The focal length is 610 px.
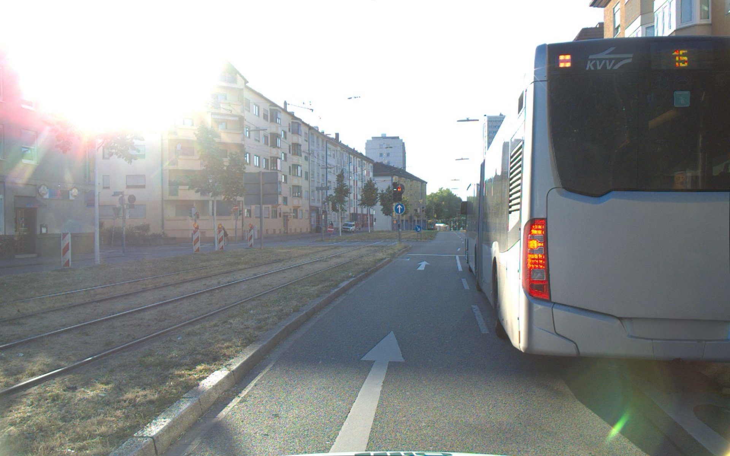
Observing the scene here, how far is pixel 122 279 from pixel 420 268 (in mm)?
9651

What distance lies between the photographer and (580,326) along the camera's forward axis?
204 inches

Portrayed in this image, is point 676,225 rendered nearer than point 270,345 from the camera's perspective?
Yes

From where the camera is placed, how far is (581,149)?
518cm

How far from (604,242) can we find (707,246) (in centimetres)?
81

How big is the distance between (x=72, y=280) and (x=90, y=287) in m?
2.06

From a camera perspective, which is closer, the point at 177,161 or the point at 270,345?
the point at 270,345

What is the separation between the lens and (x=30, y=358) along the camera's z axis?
7043 millimetres

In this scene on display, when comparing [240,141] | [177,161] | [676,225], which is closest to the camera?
[676,225]

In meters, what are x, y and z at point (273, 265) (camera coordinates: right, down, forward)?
(-3.66, 1.48, 23.12)

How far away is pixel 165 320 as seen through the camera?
976 cm

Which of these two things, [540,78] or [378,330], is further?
[378,330]

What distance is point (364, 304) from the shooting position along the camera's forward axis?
38.5ft

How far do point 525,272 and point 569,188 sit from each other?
0.80 m

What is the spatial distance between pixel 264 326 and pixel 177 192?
53.4 meters

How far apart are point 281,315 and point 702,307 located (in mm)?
5917

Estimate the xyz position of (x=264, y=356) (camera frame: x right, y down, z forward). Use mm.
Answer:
(-1199, 1418, 6927)

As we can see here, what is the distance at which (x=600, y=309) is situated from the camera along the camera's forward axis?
518cm

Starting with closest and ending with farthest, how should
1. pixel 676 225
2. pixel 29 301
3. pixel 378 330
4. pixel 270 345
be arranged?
1. pixel 676 225
2. pixel 270 345
3. pixel 378 330
4. pixel 29 301

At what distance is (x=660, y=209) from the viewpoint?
5.10 meters

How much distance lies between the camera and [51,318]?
33.2ft

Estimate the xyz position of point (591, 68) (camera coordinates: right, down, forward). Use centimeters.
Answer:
(187, -126, 520)

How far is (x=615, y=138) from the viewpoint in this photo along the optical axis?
5.15m
